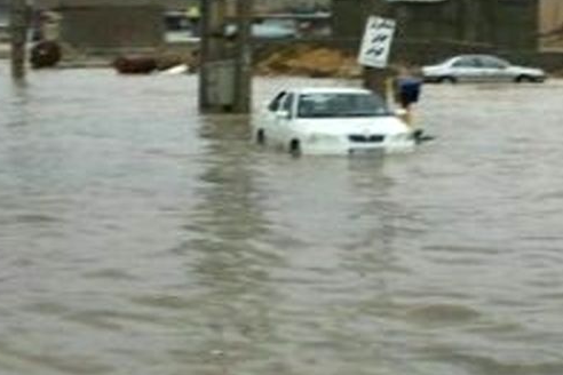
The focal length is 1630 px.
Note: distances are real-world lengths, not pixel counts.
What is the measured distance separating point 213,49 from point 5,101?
993cm

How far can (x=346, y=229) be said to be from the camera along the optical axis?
17.0m

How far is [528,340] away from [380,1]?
20.6 metres

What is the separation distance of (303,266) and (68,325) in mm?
3489

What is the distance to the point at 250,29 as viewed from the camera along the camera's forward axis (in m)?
40.7

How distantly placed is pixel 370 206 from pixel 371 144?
672 cm

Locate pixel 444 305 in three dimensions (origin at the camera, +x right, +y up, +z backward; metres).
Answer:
(1.20, -0.87, -12.12)

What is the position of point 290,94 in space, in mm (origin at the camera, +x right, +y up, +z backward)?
(145, 1608, -28183)

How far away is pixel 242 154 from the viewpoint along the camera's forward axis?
27.5 metres

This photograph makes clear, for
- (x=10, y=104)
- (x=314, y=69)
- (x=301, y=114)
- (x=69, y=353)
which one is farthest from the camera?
(x=314, y=69)

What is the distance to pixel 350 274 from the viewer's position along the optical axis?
541 inches

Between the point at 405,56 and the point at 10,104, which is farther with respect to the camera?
the point at 405,56

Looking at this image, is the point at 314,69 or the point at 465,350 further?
the point at 314,69

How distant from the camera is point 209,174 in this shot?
24061 mm

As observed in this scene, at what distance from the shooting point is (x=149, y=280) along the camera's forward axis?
1338 centimetres

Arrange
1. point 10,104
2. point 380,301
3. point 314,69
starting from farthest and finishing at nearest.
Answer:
point 314,69, point 10,104, point 380,301

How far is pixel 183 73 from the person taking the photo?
72.4m

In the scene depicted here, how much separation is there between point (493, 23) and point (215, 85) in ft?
131

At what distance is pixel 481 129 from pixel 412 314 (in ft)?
79.7

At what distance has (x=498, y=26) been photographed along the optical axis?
79234mm

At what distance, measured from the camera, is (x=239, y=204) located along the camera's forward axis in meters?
19.7

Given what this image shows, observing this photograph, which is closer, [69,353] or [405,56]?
[69,353]

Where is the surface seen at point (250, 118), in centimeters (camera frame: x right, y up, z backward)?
(-75, 165, -3894)
